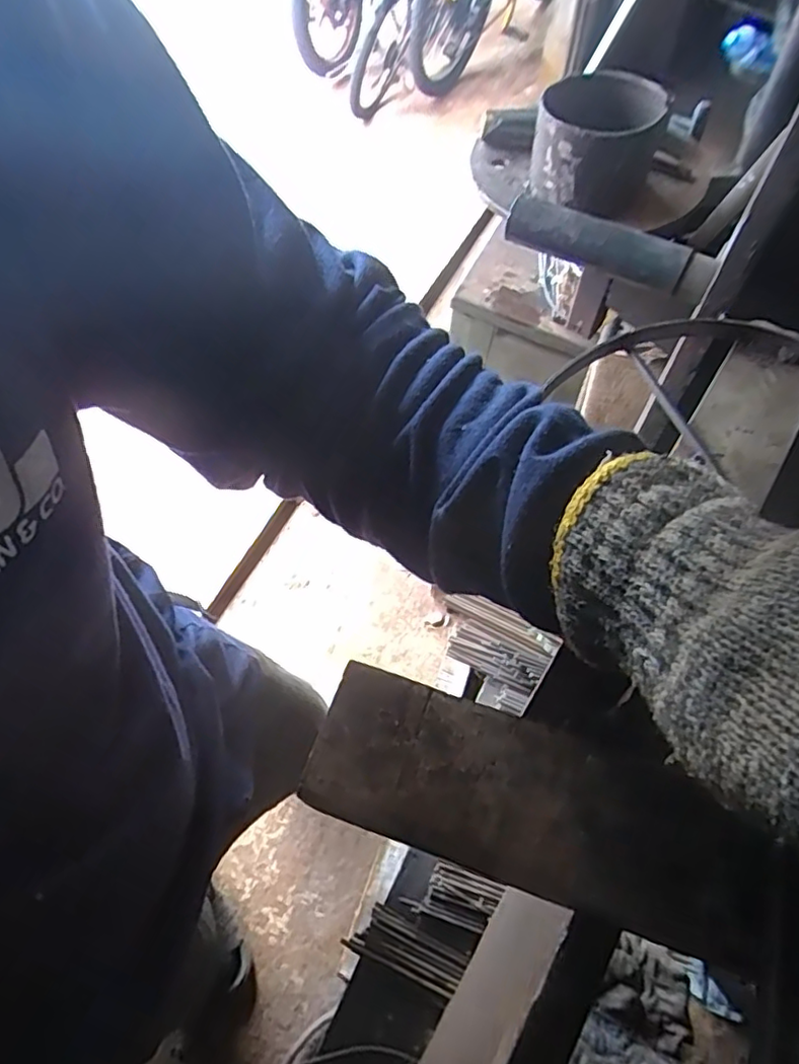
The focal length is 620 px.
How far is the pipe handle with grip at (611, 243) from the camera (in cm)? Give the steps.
Edges: (510, 213), (709, 283)
Physical size ≈ 15.9 cm
Size in pixels = √((709 − 510)² + (283 − 213)²) = 211 px
Distance = focal length × physical size ÷ size in pixels = 620 × 15.9 ÷ 211 = 46.7 cm
